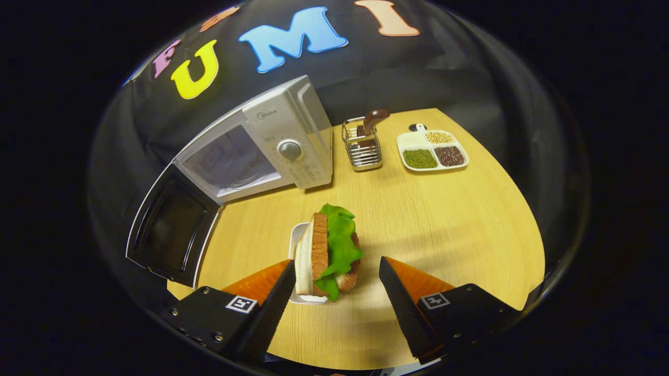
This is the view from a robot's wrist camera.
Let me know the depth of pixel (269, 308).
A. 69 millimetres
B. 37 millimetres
A.
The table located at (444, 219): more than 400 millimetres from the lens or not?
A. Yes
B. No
B.
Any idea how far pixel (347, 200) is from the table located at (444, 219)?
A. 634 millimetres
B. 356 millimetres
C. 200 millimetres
C.
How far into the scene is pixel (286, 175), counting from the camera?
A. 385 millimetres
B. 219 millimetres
A.
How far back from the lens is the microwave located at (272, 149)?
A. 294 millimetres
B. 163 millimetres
A.
